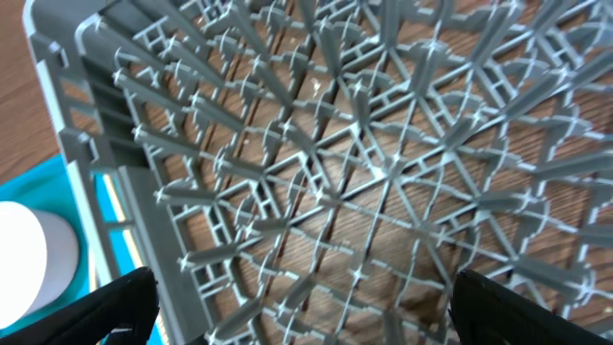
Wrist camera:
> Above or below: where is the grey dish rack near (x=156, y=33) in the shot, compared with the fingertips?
In the shot, the grey dish rack near (x=156, y=33) is above the fingertips.
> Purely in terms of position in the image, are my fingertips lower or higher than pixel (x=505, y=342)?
In the image, the fingertips appear higher than pixel (x=505, y=342).
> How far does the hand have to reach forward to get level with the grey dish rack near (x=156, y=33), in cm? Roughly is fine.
30 centimeters in the pointing direction.
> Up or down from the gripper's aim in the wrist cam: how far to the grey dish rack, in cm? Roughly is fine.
7 centimeters up relative to the gripper axis.
